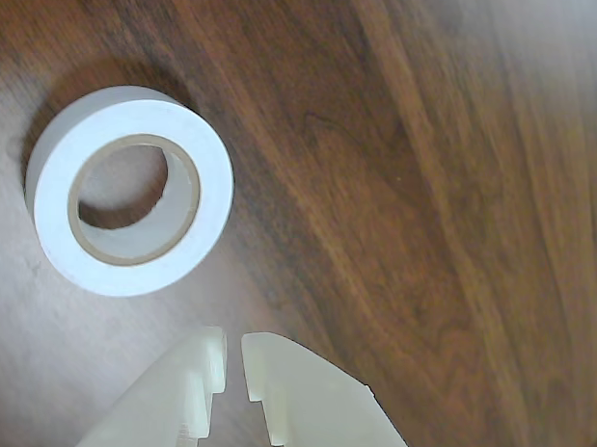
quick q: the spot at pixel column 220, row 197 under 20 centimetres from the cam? Yes.
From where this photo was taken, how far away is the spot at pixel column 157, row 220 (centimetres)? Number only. 16.3
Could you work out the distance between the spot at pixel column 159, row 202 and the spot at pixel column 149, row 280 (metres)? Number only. 0.055
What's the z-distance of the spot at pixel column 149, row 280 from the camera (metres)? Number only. 0.151
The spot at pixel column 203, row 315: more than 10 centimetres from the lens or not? Yes.
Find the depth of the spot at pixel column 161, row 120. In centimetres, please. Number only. 13.0
